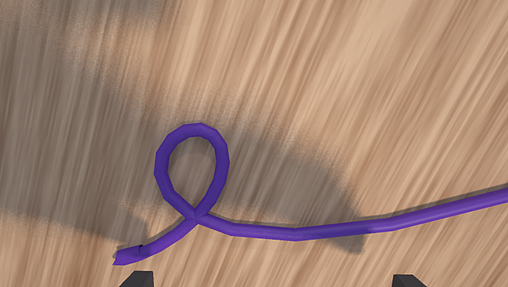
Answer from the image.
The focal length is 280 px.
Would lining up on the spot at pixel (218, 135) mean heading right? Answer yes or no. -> no
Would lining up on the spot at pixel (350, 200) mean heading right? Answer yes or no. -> yes
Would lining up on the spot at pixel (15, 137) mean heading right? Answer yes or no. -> no
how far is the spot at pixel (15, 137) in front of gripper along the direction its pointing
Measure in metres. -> 0.025 metres
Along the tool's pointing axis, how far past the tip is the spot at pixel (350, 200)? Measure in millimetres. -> 24 millimetres
